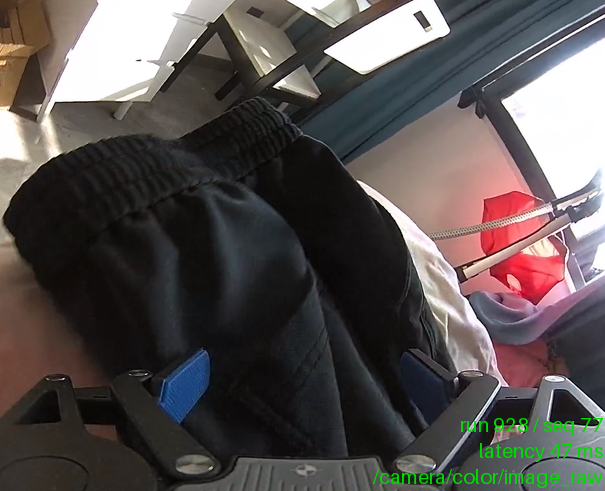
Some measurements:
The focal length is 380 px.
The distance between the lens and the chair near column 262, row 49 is 122 centimeters.
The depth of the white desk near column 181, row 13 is 85 centimeters.
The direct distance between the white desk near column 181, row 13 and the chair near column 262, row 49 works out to 42 centimeters.
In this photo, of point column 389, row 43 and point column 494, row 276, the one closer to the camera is point column 389, row 43.
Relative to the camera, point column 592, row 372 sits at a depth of 135 centimeters.
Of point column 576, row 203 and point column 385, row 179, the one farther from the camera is point column 385, row 179.
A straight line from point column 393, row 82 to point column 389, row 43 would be 50 centimeters long.
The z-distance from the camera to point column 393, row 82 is 158 centimeters.
